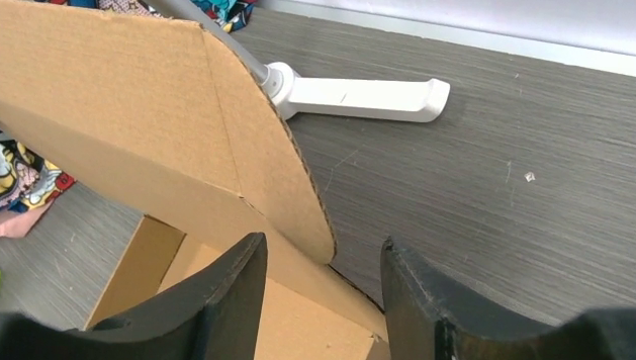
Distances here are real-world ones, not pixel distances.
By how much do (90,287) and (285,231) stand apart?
0.458 metres

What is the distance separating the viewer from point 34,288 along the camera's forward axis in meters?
0.554

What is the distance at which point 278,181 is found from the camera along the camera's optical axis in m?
0.132

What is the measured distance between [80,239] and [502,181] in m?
0.495

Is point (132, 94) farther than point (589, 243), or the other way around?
point (589, 243)

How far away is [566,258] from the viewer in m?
0.310

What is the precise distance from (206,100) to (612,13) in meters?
0.344

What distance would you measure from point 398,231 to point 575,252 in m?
0.134

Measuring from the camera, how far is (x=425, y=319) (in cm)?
7.6

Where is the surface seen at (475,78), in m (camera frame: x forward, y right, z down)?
(0.396, 0.144, -0.093)

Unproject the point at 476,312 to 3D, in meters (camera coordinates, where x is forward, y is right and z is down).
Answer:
(0.077, 0.029, 0.024)

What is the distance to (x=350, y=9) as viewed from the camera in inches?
19.73

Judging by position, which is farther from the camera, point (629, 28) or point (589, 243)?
point (629, 28)

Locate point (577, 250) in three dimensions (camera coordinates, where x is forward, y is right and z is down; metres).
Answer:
(0.308, 0.188, 0.051)

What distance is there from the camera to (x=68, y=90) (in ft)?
0.619

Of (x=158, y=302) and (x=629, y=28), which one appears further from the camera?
(x=629, y=28)

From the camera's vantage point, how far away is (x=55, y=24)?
167 mm

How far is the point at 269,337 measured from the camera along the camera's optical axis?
388 millimetres

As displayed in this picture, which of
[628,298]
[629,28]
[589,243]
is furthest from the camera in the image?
[629,28]

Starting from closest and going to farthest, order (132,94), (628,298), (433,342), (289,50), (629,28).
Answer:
(433,342), (132,94), (628,298), (629,28), (289,50)

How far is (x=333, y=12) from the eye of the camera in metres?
0.508

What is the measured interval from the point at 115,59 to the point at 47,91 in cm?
7.5

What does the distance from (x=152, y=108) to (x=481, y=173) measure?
0.934 feet
